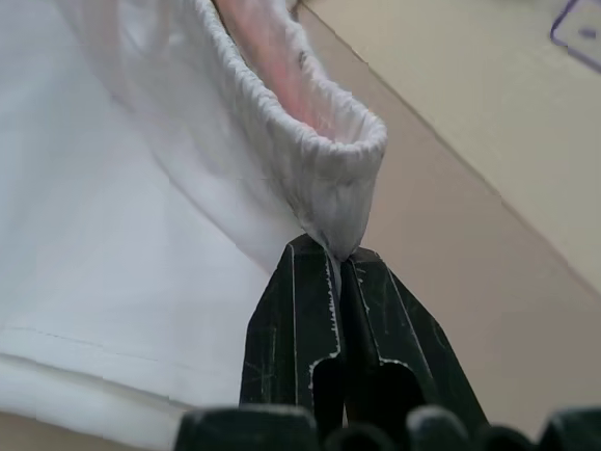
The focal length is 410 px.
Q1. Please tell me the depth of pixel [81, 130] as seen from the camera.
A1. 20.0 cm.

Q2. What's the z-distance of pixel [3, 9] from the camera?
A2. Roughly 24.3 cm.

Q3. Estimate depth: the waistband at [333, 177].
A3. Maybe 7.2 cm.

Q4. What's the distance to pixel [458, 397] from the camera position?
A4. Roughly 5.8 cm.

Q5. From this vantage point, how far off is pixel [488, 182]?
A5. It's 25.8 cm away.

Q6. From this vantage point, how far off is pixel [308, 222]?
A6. Approximately 8.0 cm.

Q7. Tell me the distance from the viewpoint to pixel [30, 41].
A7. Approximately 23.3 cm.

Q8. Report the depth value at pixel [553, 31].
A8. The depth is 35.7 cm.

